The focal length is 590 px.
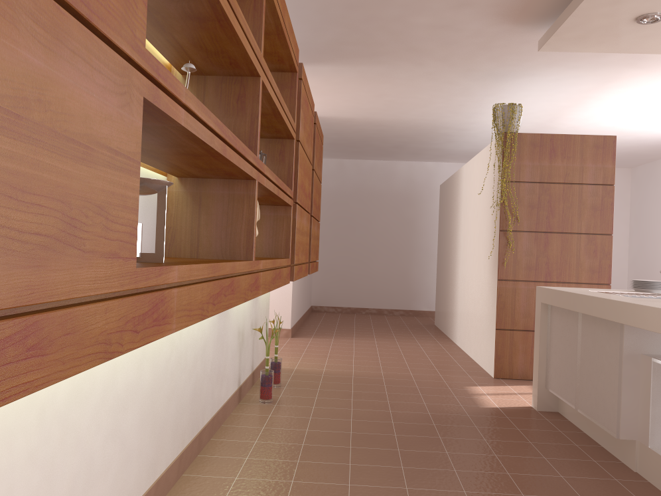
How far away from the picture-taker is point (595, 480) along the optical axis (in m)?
2.62

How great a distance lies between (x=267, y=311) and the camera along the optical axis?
15.6 feet

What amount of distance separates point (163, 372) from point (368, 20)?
2716 millimetres

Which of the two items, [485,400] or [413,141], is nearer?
[485,400]

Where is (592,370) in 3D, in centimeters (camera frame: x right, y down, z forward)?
(136, 64, 306)

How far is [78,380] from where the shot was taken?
152 cm

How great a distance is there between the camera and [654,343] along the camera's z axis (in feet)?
9.02

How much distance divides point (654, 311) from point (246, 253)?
5.39 ft

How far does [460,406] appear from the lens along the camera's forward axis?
3826 millimetres

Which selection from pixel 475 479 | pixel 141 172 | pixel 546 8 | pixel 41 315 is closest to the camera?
pixel 41 315

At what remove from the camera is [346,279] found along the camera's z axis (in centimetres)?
955

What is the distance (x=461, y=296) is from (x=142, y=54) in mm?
5810

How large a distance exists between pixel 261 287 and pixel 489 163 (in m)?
3.68

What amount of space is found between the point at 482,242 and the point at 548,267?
0.80 metres

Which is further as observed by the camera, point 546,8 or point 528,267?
point 528,267

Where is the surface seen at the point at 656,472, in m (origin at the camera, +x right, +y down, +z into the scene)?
(1.42, 0.98, 2.58)

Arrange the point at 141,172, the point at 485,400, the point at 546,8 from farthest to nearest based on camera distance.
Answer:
the point at 485,400, the point at 546,8, the point at 141,172

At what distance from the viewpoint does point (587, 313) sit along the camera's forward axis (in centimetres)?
303

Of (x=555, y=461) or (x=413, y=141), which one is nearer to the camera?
(x=555, y=461)

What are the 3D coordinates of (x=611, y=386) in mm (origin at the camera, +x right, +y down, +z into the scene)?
(1346, 664, 2825)

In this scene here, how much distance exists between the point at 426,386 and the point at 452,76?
2.57 m

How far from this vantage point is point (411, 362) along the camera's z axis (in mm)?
5328

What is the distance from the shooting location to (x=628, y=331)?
276cm
